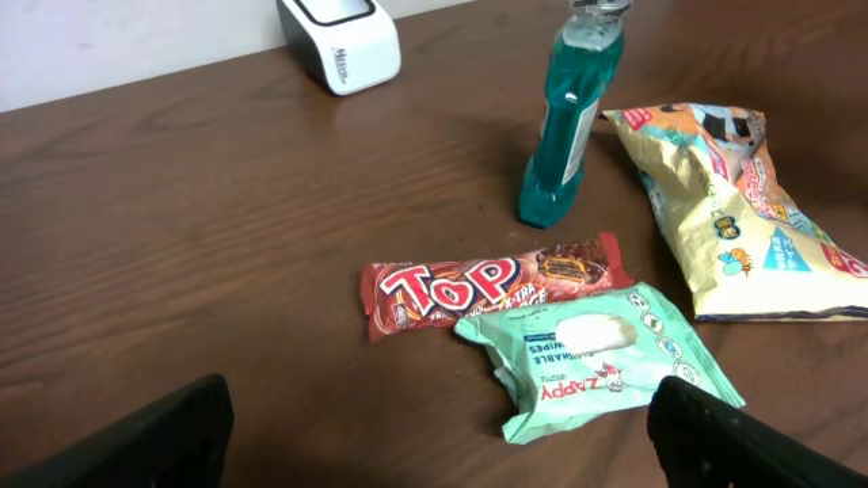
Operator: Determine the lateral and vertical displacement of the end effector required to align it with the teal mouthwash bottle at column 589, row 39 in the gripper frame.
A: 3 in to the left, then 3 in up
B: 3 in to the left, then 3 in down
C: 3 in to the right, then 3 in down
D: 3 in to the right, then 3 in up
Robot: D: 3 in to the right, then 3 in up
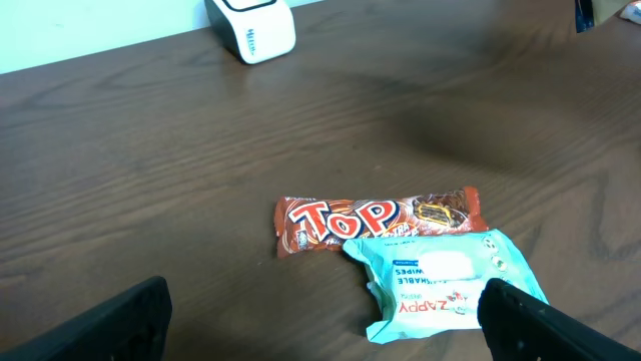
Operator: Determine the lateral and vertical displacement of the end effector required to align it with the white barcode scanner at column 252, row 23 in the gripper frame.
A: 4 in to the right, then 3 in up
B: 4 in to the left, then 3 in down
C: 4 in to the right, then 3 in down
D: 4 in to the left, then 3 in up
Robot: D: 4 in to the left, then 3 in up
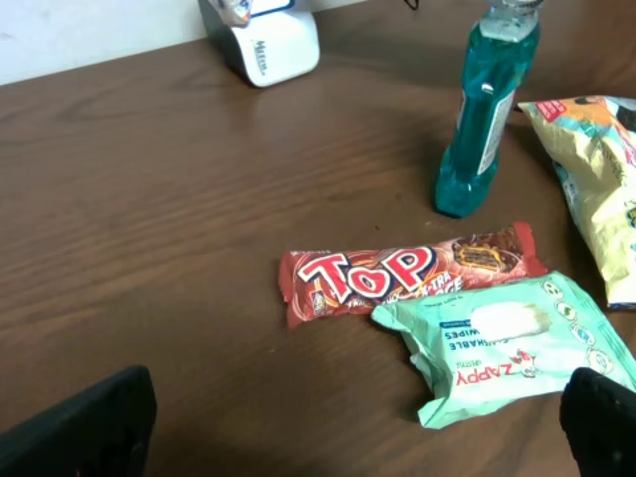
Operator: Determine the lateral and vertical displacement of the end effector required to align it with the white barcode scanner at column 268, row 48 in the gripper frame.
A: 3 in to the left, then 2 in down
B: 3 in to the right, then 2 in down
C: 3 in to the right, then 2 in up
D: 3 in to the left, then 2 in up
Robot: D: 3 in to the left, then 2 in up
